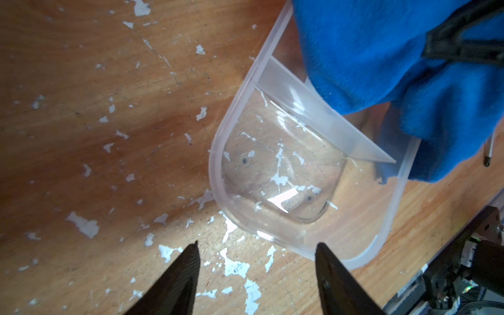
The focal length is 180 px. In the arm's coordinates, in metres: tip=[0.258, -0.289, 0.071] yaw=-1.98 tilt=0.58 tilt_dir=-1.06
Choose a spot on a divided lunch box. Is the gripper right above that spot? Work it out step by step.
Divided lunch box: at (296, 158)
Spot straight below the gripper: (231, 217)
Offset right in the image ≈ 0.062 m
Offset up in the image ≈ 0.043 m
Image right, in the arm's axes = (cos(yaw), sin(yaw)) = (cos(-1.98), sin(-1.98)) = (-0.398, -0.917)
Image up, in the arm's axes = (-sin(yaw), cos(yaw)) = (0.917, -0.398)
Move = offset right · image right + offset up · image up = 0.062 · (-0.398, -0.917) + 0.043 · (0.917, -0.398) = (0.015, -0.074) m
New position = tip + move = (0.258, -0.289) + (0.015, -0.074) = (0.273, -0.363) m
Length of the move = √(0.015² + (-0.074)²) = 0.076 m
Lined up (within 0.02 m)? 0.076 ≥ 0.02, so no
